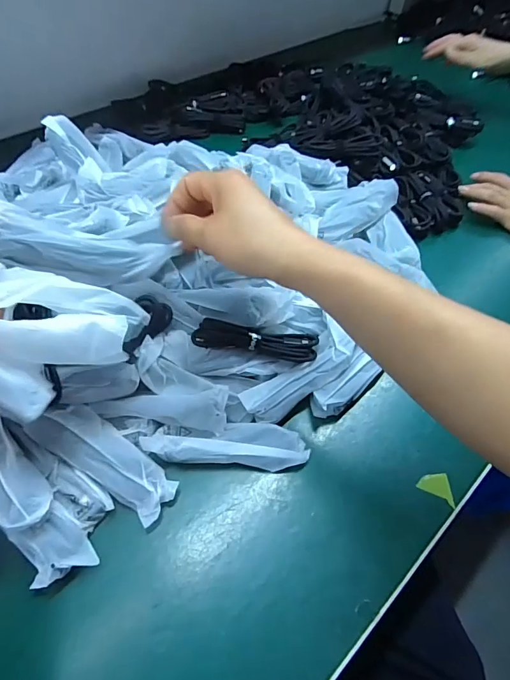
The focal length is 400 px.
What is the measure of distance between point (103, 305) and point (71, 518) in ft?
0.532

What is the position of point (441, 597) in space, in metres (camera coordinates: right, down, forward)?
(0.219, 0.302, 0.476)

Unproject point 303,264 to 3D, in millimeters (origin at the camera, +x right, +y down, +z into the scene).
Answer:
(31, -49, 261)

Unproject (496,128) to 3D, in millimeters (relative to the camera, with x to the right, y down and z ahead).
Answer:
(539, -472, 903)

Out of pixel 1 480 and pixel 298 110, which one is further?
pixel 298 110

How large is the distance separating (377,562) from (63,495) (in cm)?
24.8

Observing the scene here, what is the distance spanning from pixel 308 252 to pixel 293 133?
47.8cm

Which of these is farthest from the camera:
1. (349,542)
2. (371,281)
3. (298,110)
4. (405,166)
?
(298,110)

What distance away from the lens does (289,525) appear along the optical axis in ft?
1.066

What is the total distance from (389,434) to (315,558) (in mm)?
128

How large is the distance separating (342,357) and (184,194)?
0.645ft

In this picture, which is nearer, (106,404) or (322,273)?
(322,273)

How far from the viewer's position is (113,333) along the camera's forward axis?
0.256m

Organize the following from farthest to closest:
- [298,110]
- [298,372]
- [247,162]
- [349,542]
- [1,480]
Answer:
[298,110] > [247,162] > [298,372] > [349,542] > [1,480]

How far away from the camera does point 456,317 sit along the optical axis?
0.235 m

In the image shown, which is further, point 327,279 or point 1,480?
point 1,480

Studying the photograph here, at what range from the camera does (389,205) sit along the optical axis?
51.5 centimetres

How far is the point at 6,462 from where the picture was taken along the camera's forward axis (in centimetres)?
29.4

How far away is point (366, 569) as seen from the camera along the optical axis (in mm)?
311

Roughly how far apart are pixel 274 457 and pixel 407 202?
0.416m

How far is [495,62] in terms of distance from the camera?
27.60 inches

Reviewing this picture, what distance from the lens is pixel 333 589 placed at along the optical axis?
30.2 cm

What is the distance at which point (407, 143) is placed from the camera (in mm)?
644
